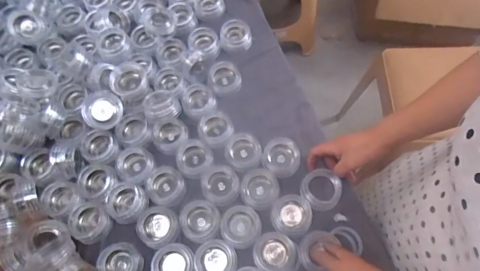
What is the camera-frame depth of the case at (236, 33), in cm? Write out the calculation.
Edges: (235, 19), (235, 52)
Actual span across the line of sight: about 6.6 cm
Apparent span = 52 - 19 = 33 px
Focal length: about 340 px
Depth = focal length * actual span / apparent span = 340 * 6.6 / 33 = 68.0 cm
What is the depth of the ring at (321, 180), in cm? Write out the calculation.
Edges: (320, 168), (320, 211)
Actual span across the line of sight: about 6.9 cm
Apparent span = 211 - 168 = 43 px
Depth = focal length * actual span / apparent span = 340 * 6.9 / 43 = 54.6 cm
